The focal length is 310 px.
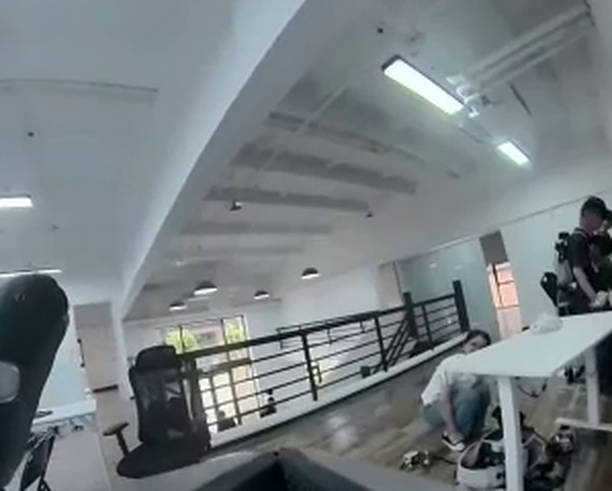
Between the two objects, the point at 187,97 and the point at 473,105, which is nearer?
the point at 187,97

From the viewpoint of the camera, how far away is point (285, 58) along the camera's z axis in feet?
3.655

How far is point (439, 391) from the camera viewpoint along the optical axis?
5.552ft

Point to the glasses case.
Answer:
(19, 354)

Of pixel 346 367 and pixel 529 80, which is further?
pixel 346 367

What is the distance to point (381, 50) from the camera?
2.250 meters

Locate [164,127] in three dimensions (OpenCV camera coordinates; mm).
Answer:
(-1034, -900, 2139)

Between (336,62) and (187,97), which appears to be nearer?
(187,97)

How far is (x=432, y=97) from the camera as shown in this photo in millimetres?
2359

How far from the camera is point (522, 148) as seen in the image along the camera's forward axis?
326.3cm

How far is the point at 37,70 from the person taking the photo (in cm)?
161.3

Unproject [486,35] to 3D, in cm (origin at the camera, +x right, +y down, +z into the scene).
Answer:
(142.6, -169.5, 209.0)

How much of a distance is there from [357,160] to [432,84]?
174.2 cm

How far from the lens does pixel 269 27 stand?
3.453 feet

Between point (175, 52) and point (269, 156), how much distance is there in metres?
1.670

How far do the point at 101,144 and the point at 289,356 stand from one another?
9.362 ft

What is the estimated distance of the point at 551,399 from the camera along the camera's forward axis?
182.5cm

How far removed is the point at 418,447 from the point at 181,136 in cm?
249.4
